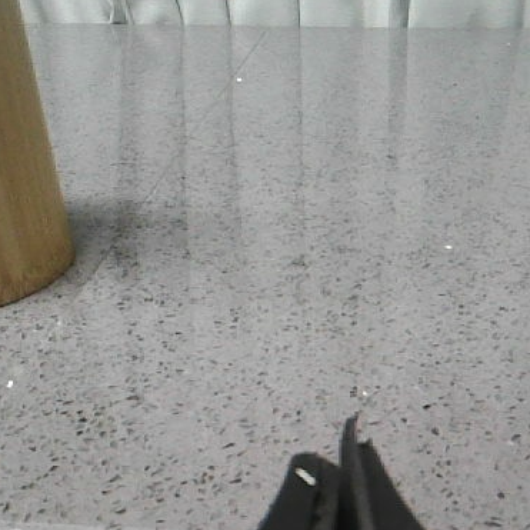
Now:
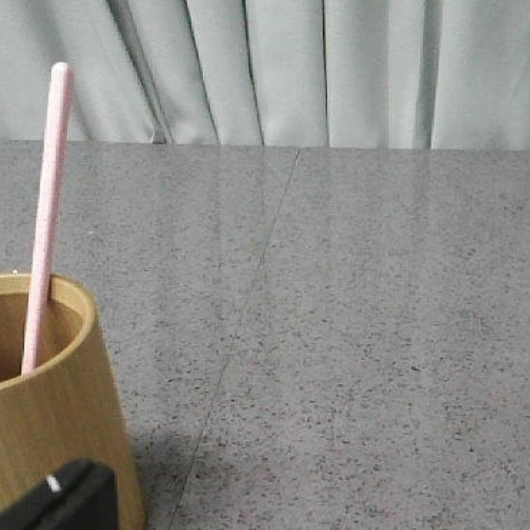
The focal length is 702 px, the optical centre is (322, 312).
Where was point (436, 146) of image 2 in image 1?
[413, 25]
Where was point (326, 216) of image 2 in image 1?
[295, 65]
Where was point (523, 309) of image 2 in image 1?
[510, 119]
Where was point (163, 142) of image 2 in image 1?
[123, 22]
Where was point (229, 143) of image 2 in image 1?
[193, 23]
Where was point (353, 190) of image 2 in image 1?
[325, 50]
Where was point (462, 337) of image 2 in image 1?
[443, 137]
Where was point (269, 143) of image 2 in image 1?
[236, 21]
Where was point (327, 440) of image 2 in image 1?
[291, 203]
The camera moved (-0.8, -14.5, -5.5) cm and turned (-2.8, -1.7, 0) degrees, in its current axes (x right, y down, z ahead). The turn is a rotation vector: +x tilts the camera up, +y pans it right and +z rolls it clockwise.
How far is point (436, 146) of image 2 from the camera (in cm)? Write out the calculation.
In image 1: (413, 25)
Lens distortion: small
Corrected for the turn = (413, 25) rotated by (2.8, 1.7, 0) degrees = (436, -17)
Parallax in y = -17 - 146 = -163 px
Pixels from centre = -17 - 312 = -329 px
Depth = (focal length * move down - pixels from centre * move ahead) / parallax = (702 * (-14.5) - (-329) * (-5.5)) / (-163) = (-10179 - 1809.5) / (-163) = -11988.5 / (-163) = 73.5 cm
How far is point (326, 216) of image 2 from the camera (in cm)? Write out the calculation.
In image 1: (295, 65)
Lens distortion: small
Corrected for the turn = (295, 65) rotated by (2.8, 1.7, 0) degrees = (316, 26)
Parallax in y = 26 - 216 = -190 px
Pixels from centre = 26 - 312 = -286 px
Depth = (focal length * move down - pixels from centre * move ahead) / parallax = (702 * (-14.5) - (-286) * (-5.5)) / (-190) = (-10179 - 1573) / (-190) = -11752 / (-190) = 61.9 cm
